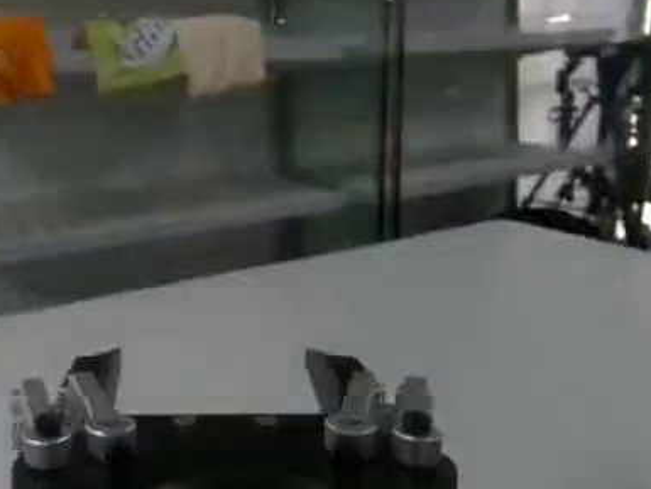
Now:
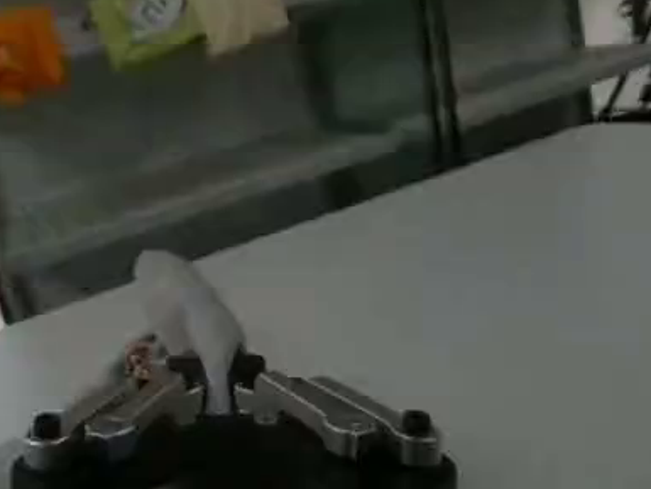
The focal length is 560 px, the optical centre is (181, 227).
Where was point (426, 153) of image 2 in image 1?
[371, 215]
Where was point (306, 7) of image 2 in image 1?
[283, 63]
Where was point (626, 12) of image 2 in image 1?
[555, 118]
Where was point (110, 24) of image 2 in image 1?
[103, 49]
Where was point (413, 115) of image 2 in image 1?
[363, 179]
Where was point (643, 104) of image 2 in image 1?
[558, 200]
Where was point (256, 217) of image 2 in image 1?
[205, 247]
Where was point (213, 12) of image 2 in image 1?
[199, 55]
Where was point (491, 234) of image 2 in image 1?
[410, 303]
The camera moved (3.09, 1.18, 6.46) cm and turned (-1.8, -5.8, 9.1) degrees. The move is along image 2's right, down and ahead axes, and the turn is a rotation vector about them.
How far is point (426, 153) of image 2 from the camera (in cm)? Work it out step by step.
Match in image 1: (371, 215)
Lens distortion: small
Corrected for the turn = (371, 215) rotated by (1.8, 5.8, -9.1) degrees = (431, 161)
Parallax in y = 161 − 153 = 8 px, too small to triangulate
Depth ≈ 123.1 cm
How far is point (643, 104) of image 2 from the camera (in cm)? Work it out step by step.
Match in image 1: (558, 200)
Lens distortion: small
Corrected for the turn = (558, 200) rotated by (1.8, 5.8, -9.1) degrees = (637, 111)
Parallax in y = 111 − 104 = 7 px, too small to triangulate
Depth ≈ 193.3 cm
